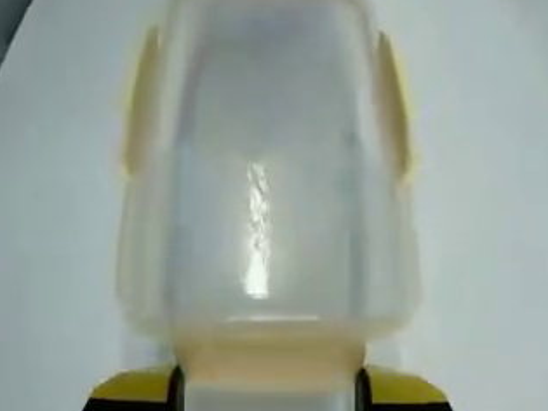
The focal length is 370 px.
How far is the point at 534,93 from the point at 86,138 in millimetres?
357

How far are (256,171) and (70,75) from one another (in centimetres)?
17.4

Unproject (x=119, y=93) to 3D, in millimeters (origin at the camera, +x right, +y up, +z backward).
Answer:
(-107, 79, -233)

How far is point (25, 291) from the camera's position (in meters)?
0.191

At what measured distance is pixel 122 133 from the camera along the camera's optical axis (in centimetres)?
22.0

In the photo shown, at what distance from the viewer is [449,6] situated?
10.81 inches

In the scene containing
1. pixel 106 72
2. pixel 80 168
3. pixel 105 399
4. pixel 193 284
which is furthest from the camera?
pixel 106 72

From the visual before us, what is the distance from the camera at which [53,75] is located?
0.782 feet

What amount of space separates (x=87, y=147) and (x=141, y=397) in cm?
18.6

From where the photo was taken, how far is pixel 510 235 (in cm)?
21.2

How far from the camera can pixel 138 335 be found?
7.39 inches

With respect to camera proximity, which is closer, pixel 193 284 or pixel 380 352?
pixel 193 284

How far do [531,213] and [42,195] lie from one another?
33.7 cm

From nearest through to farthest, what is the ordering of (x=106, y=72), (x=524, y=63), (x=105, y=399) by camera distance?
(x=105, y=399) < (x=106, y=72) < (x=524, y=63)

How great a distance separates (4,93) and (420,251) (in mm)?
331

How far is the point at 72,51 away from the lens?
9.66 inches

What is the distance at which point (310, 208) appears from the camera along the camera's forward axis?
184mm

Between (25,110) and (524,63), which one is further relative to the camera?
(524,63)

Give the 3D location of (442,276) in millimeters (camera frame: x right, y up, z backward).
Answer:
(102, -42, -203)

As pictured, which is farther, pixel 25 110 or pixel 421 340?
pixel 25 110

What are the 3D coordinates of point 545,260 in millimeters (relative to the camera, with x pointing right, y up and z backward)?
(192, -38, -208)

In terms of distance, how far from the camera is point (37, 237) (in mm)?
201
